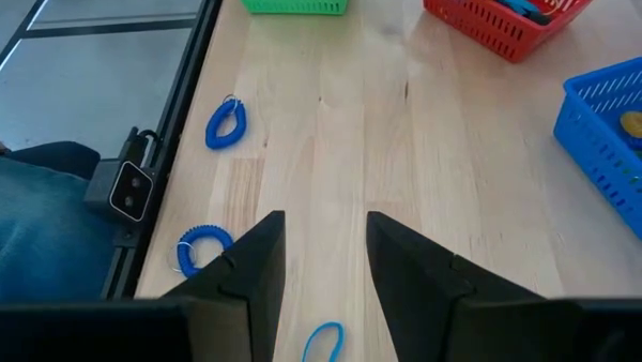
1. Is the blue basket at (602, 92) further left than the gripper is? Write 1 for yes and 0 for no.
0
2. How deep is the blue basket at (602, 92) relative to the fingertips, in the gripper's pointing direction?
Still 7.4 in.
